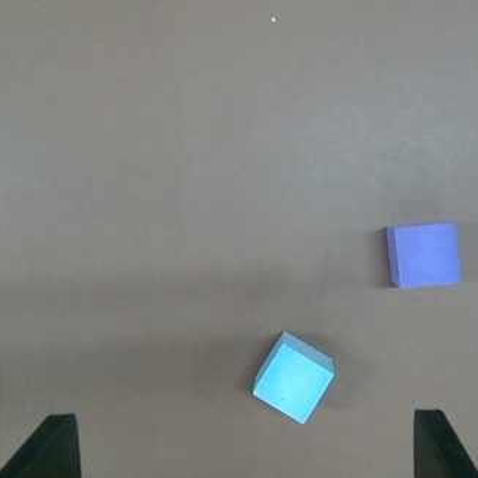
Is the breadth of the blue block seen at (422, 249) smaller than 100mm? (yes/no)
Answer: Yes.
